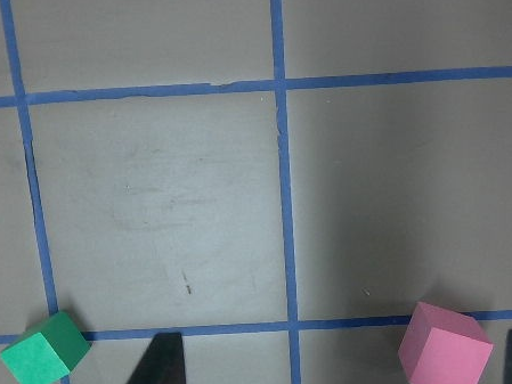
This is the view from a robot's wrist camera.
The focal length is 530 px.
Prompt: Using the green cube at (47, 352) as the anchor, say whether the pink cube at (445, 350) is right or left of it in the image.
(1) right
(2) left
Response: 1

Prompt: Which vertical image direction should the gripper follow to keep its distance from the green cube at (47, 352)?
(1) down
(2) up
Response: 2

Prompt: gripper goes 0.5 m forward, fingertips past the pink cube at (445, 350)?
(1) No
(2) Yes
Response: 2

